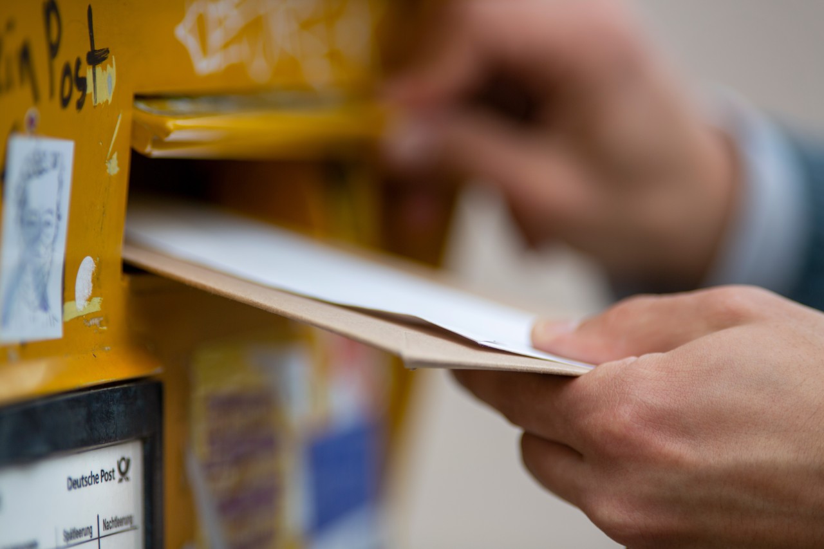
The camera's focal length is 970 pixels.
Depth reading at the surface at 638,369?
=> about 0.266 meters
What's the distance between the kraft paper envelope located at 334,290 and the surface at 698,362?
=> about 0.114 meters
Work out how far the surface at 638,369 is from the surface at 708,432.
=> about 0.025 meters
Need depth of the surface at 698,362 from the camera.
=> about 0.261 meters
What's the depth to the surface at 708,432?
=> about 0.256 meters
